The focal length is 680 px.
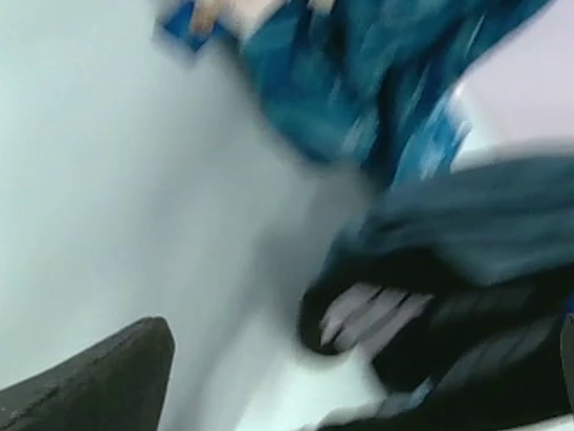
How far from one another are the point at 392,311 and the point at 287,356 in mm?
101

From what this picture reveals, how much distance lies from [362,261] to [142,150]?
15.7cm

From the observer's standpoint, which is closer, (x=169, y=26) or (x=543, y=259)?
(x=543, y=259)

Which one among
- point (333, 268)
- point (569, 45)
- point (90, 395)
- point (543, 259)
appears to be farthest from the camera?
point (569, 45)

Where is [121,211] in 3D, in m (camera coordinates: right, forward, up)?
(-0.098, 0.415, 0.003)

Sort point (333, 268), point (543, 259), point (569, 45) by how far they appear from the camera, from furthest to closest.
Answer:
point (569, 45) → point (333, 268) → point (543, 259)

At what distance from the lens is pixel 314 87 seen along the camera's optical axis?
523 millimetres

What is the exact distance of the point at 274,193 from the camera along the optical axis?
20.60 inches

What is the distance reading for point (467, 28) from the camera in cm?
45.8

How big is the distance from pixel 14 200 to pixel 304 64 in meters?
0.234

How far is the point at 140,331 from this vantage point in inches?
5.52

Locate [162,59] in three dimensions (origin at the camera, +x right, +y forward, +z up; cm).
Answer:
(-8.4, 47.7, 10.5)

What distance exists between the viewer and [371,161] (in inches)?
23.62

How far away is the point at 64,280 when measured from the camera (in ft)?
1.222

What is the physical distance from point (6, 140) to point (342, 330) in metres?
0.223

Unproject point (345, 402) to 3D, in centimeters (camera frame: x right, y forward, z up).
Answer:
(4.2, 50.4, -13.8)

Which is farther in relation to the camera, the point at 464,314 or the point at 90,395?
the point at 464,314

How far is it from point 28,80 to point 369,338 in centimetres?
24.1

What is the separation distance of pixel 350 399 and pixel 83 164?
25.4 cm

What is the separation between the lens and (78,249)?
0.384 metres

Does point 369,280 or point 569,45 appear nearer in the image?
point 369,280

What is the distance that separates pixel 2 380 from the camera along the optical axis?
0.333m

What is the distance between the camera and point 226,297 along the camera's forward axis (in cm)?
45.8
